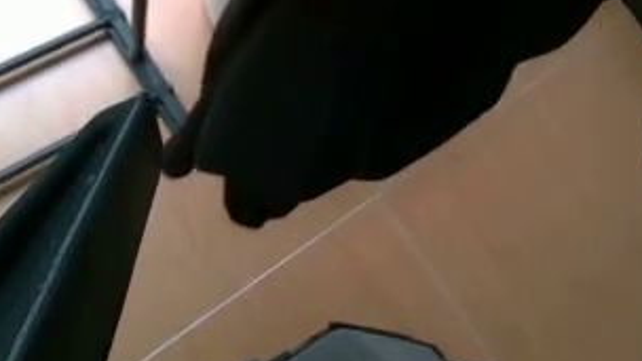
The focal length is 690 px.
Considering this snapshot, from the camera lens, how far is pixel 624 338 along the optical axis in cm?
131.8

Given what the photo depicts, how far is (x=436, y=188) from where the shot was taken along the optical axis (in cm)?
129.6

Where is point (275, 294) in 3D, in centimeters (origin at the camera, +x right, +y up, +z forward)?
(-7.4, -19.0, 117.2)

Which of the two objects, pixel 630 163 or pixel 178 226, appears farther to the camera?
pixel 630 163

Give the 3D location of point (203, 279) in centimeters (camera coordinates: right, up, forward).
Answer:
(-19.1, -16.2, 115.1)

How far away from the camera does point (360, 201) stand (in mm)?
1251

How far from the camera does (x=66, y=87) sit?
116.8 cm

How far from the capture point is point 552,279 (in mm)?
1313

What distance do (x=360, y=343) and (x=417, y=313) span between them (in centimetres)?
30.8

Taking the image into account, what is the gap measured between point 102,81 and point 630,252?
1.071m

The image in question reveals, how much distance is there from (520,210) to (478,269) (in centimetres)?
15.5

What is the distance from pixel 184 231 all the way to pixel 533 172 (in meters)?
0.691

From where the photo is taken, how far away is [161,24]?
123.4 cm

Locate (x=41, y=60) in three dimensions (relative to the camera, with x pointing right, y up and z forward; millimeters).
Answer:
(-468, 204, 1168)

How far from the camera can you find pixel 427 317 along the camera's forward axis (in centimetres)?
122.6

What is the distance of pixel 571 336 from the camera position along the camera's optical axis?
1.290 metres

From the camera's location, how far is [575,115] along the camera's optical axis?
142.3cm

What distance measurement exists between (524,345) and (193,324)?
1.967ft

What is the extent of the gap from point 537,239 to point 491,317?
0.616 feet
